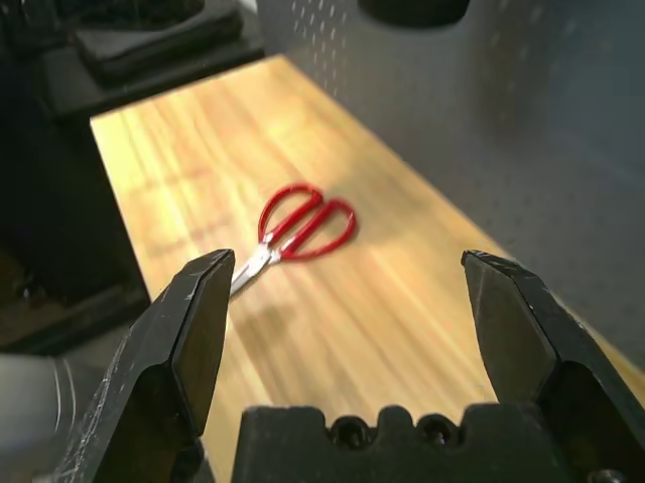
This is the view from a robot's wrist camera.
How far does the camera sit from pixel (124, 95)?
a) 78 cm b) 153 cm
a

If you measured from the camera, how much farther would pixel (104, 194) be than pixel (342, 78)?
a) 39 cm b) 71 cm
a

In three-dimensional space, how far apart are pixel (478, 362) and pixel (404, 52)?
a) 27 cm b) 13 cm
a

